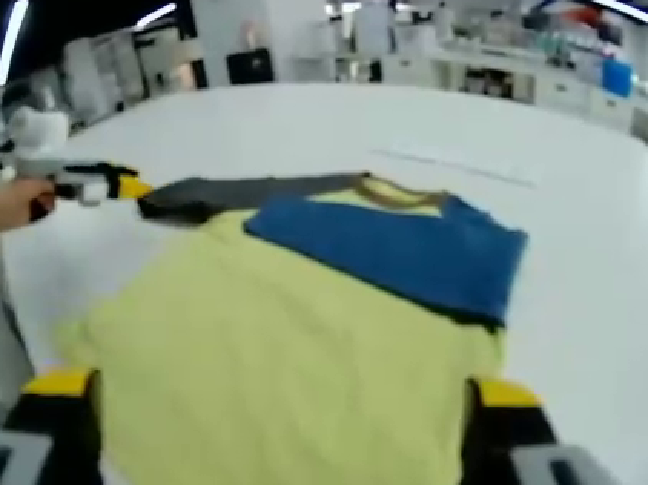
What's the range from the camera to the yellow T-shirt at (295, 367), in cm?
The camera is 22.6cm from the yellow T-shirt at (295, 367).
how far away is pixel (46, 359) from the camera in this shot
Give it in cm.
Looks like 22.0cm.
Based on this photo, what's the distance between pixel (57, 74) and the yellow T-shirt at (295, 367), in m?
About 6.135m.
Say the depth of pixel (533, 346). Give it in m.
That's 0.216m.
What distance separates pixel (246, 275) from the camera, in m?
The camera is 0.311m from pixel (246, 275).
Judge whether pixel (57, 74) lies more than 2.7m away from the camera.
yes
